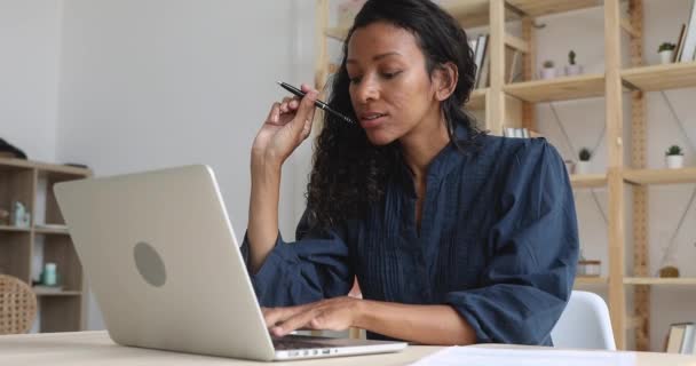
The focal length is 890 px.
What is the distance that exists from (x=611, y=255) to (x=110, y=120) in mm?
2886

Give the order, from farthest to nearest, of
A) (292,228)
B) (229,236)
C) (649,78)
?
(292,228)
(649,78)
(229,236)

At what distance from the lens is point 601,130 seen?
10.7 feet

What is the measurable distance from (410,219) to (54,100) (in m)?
3.98

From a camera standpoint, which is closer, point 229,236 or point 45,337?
point 229,236

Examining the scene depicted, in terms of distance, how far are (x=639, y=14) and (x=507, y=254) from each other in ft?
7.16

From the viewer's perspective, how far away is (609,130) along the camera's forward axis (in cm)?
291

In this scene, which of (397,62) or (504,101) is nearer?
(397,62)

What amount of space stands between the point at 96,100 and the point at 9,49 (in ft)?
1.74

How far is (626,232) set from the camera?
10.4 feet

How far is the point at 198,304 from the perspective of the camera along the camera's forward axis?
99 cm

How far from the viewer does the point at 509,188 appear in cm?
141

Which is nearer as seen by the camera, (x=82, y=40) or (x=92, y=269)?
(x=92, y=269)

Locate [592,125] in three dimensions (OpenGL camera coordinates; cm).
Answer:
(90, 21, -328)

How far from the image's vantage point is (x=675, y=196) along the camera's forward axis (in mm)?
3098

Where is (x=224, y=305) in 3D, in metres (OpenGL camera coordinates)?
(-0.13, -0.13, -0.96)

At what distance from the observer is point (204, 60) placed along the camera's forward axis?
4.33m

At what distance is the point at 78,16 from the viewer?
5.04 meters

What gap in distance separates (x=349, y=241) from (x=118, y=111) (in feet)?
11.1

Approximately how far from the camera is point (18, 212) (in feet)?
14.6

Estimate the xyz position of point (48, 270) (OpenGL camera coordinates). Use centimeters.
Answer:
(-156, -46, -464)

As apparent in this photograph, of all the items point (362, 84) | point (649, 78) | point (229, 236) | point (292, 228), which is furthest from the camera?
point (292, 228)

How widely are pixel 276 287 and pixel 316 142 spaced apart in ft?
1.39
